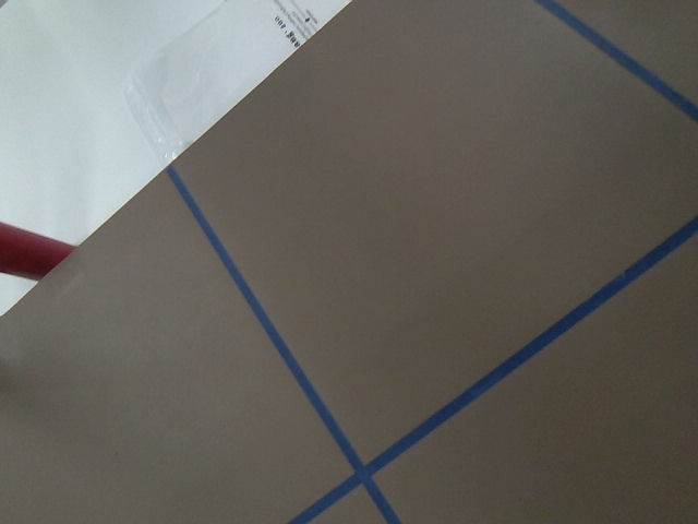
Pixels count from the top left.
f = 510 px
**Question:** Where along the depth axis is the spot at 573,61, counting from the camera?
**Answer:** 45.3 cm

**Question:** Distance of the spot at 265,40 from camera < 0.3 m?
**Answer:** no

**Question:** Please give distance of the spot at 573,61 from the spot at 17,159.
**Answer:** 85.0 cm

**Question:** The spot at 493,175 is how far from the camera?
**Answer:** 45.4 cm

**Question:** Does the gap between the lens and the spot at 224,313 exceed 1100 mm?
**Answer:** no

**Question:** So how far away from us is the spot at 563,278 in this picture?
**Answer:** 41.4 cm

